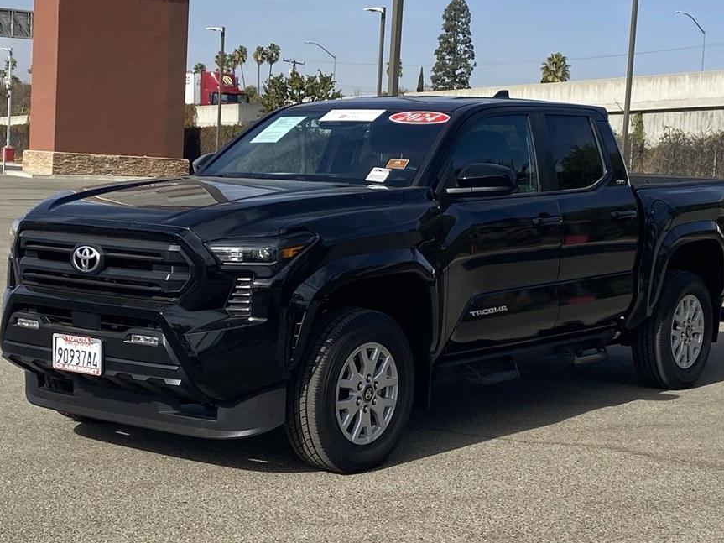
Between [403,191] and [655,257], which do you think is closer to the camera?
[403,191]

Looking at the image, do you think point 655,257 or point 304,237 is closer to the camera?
point 304,237

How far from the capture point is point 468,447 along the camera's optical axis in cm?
638

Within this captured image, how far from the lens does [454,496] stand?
5438 millimetres

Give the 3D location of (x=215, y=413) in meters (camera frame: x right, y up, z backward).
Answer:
(-0.68, -0.66, -5.37)

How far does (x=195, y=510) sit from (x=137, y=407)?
0.69 meters

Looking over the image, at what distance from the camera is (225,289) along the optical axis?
5.26 metres

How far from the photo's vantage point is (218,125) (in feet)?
176

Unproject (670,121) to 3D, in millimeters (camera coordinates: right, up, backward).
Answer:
(11609, 5647, -43540)

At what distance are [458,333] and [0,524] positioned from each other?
2.65 meters

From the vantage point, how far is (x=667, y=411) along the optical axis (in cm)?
751

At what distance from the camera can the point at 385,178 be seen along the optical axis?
20.9ft

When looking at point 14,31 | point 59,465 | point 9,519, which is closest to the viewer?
point 9,519

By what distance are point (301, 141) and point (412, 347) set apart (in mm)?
1553

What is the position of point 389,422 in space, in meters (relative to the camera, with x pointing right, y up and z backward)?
(0.14, -0.76, -5.88)

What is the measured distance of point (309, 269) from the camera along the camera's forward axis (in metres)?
5.44

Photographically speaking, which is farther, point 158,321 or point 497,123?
point 497,123

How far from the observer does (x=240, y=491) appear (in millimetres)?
5393

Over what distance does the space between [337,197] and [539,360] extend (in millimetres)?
3854

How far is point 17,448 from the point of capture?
19.8ft

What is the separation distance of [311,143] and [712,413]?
3111 millimetres

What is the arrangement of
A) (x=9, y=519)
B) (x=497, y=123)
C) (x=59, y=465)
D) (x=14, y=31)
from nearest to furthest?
(x=9, y=519) → (x=59, y=465) → (x=497, y=123) → (x=14, y=31)

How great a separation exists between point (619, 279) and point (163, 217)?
11.1ft
